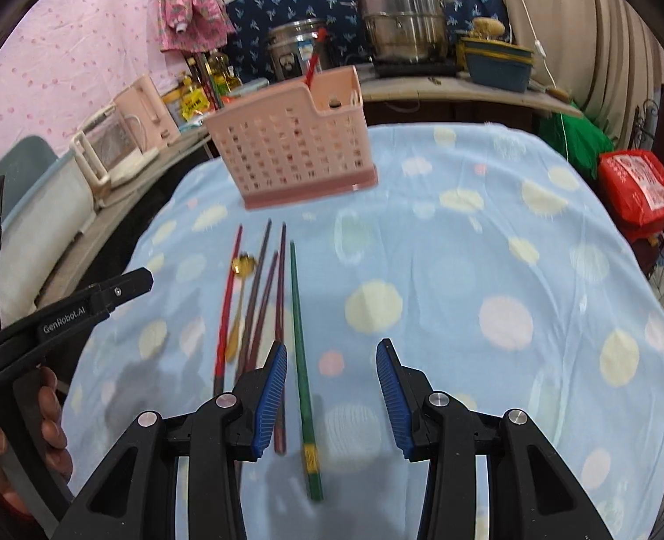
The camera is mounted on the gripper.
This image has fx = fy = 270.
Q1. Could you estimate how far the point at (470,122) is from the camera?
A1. 654 mm.

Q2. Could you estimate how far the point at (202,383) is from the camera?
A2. 202 mm.

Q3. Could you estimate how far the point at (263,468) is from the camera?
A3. 146 mm.

